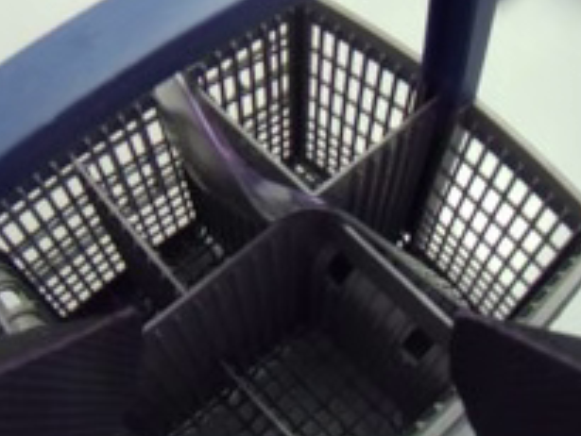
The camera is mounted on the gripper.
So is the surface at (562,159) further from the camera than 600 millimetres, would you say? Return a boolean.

False

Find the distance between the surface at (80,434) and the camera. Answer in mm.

77 millimetres.

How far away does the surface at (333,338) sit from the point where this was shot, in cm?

28.1 centimetres.

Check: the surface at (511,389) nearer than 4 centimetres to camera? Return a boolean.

False

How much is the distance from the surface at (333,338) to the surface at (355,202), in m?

0.084 metres.

